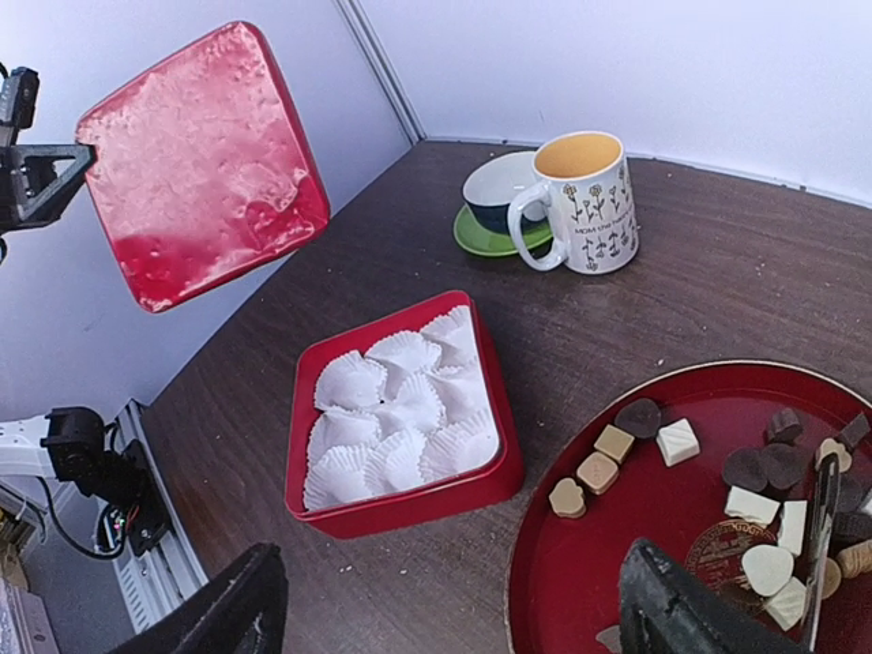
Where should a robot be, right or left of the red lid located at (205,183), to push it away from the side edge of the picture it's nearest?
Left.
To move the red lid off the picture by the shortest route, should it be slid left or right?
Left.
